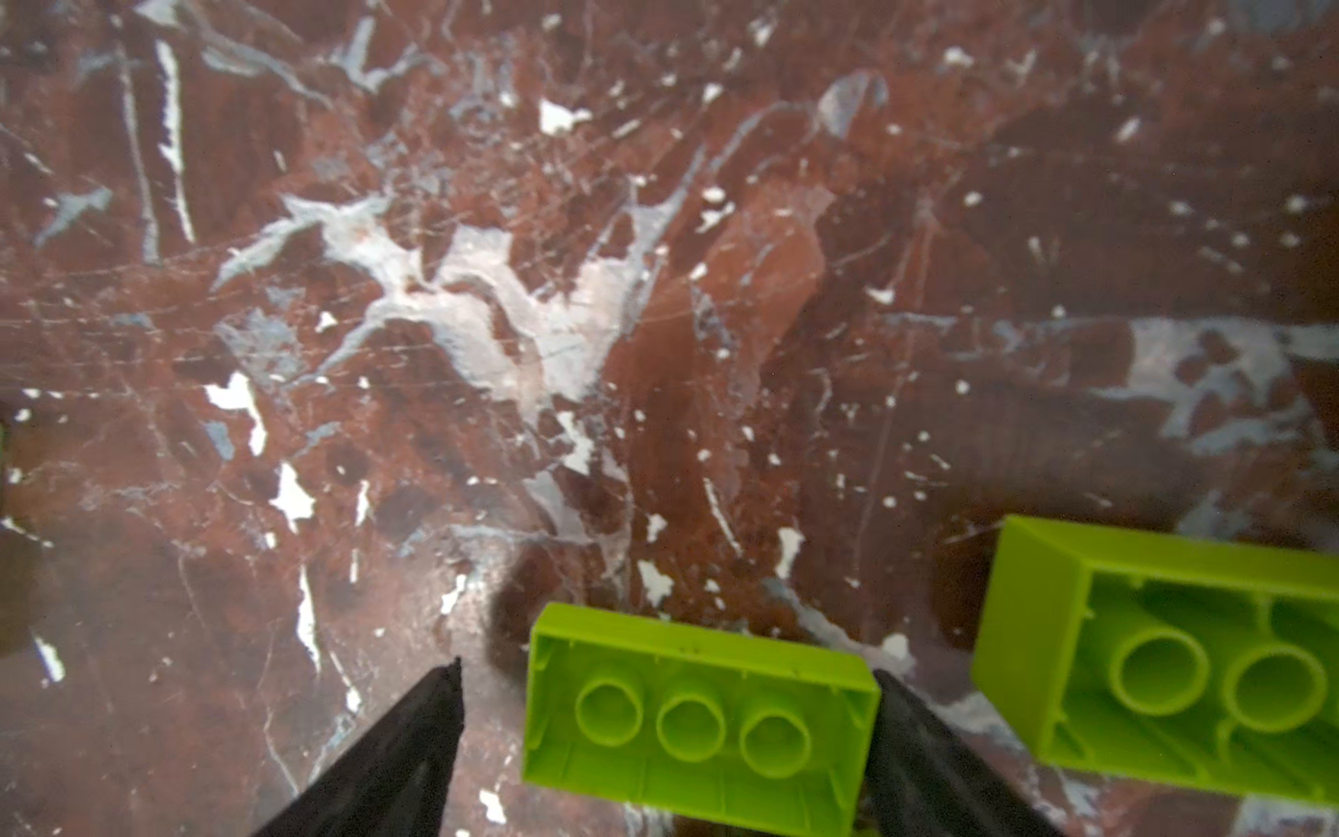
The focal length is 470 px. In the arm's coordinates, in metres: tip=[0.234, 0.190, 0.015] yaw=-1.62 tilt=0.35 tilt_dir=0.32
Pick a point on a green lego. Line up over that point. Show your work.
Green lego: at (1155, 664)
Spot straight below the gripper: (646, 691)
Error right in the picture ≈ 0.082 m
Error up in the picture ≈ 0.017 m
Picture right, in the arm's axes = (cos(yaw), sin(yaw)) = (cos(-1.62), sin(-1.62)) = (-0.049, -0.999)
Picture up, in the arm's axes = (-sin(yaw), cos(yaw)) = (0.999, -0.049)
Move = error right × picture right + error up × picture up = 0.082 × (-0.049, -0.999) + 0.017 × (0.999, -0.049) = (0.013, -0.083) m
New position = tip + move = (0.234, 0.190) + (0.013, -0.083) = (0.247, 0.107) m
Distance to move = √(0.013² + (-0.083)²) = 0.084 m
Already lined up (within 0.02 m)? 0.084 ≥ 0.02, so no
